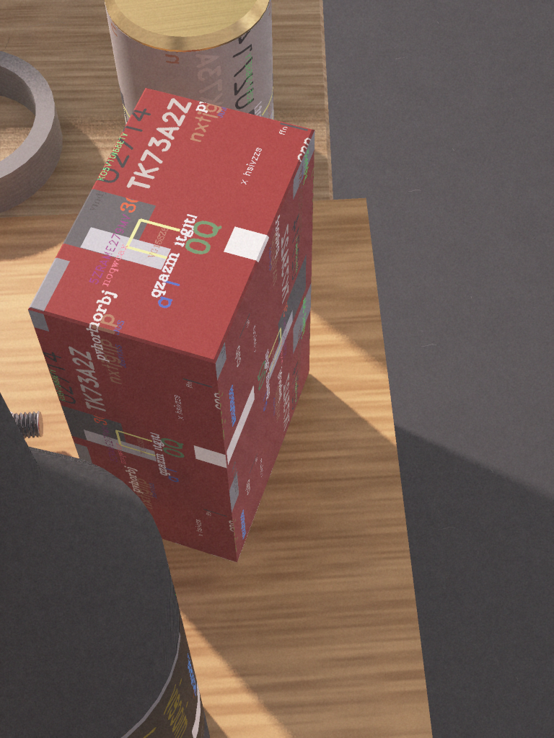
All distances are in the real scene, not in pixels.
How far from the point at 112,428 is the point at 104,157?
23.3 cm

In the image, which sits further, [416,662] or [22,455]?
[416,662]

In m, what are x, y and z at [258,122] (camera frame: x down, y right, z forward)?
(-0.085, -0.006, 0.412)

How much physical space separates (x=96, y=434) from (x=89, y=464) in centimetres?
12.8

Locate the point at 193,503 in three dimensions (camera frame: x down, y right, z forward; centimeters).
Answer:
(5.2, -3.2, 46.5)

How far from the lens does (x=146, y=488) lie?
1.539 feet

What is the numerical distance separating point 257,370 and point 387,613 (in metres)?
0.13

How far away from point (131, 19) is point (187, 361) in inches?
8.41

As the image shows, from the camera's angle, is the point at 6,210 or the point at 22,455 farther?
the point at 6,210

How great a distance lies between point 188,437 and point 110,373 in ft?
0.13

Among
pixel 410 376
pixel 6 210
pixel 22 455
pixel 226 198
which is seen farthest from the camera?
pixel 410 376

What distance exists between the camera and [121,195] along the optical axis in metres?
0.40

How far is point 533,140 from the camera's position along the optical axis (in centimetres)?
175.3

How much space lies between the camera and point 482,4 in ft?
6.22

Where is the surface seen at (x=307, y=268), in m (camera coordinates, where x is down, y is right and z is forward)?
(-0.040, 0.012, 0.473)

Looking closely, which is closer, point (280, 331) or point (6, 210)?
point (280, 331)

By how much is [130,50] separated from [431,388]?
3.493 feet

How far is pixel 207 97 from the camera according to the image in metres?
0.54

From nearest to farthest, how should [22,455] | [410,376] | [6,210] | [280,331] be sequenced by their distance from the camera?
[22,455]
[280,331]
[6,210]
[410,376]

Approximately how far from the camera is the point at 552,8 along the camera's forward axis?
1891 millimetres

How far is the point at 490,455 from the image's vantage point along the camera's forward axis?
149.4 centimetres

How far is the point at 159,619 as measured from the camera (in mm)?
301

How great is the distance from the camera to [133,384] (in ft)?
1.29
